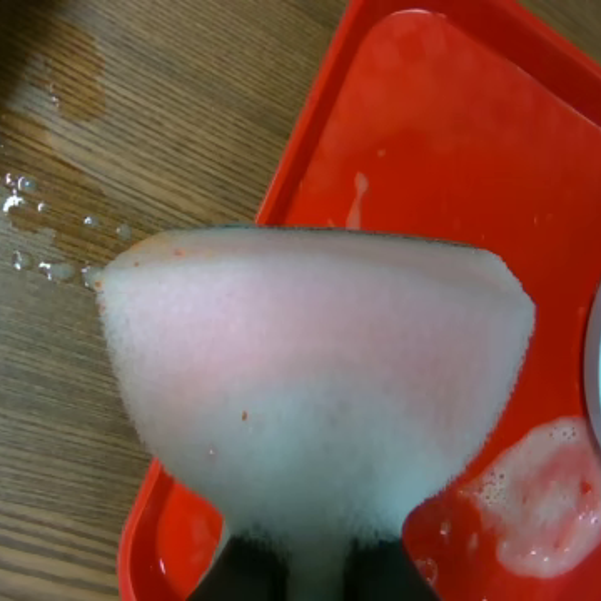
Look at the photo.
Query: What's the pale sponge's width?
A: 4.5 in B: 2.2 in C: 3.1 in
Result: B
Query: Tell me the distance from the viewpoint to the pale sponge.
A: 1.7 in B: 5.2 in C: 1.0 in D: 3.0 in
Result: D
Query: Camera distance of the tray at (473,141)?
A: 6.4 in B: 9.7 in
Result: B
